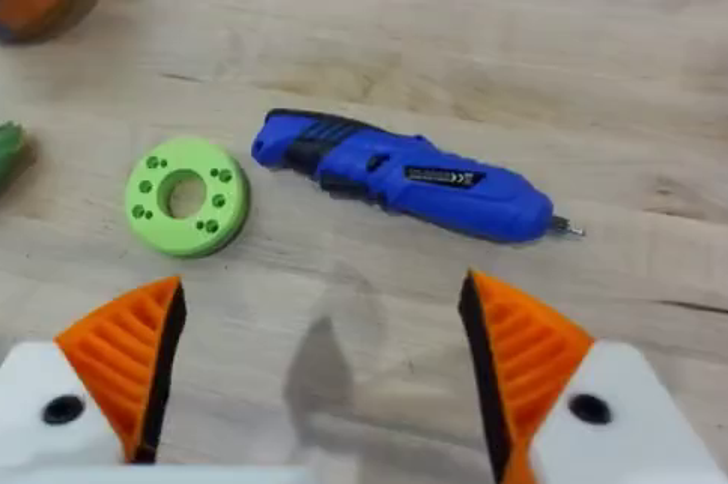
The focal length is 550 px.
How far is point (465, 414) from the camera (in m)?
0.365
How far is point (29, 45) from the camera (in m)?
0.465
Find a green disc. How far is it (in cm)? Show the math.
Position in the image: (187, 157)
Endpoints: (134, 171), (241, 224)
Size in pixels = √((241 − 134)² + (224 − 171)²) = 119 px
Real size ≈ 9.0 cm
Distance from the camera = focal length × real size / size in pixels = 550 × 9.0 / 119 = 41.6 cm
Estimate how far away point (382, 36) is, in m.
0.423
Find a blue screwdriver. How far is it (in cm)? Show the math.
Position in the image: (381, 166)
Endpoints: (260, 129), (570, 223)
Size in pixels = √((570 − 260)² + (223 − 129)²) = 324 px
Real size ≈ 22.1 cm
Distance from the camera = focal length × real size / size in pixels = 550 × 22.1 / 324 = 37.5 cm
